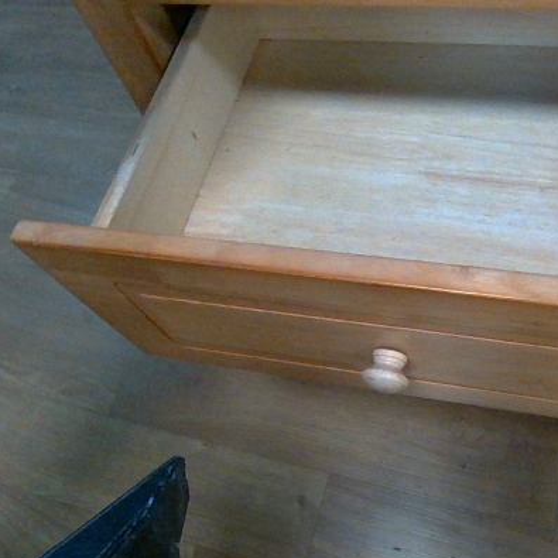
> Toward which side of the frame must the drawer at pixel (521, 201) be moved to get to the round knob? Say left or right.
Left.
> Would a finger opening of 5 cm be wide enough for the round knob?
Yes.
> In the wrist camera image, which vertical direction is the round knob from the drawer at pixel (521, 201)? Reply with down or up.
Down.
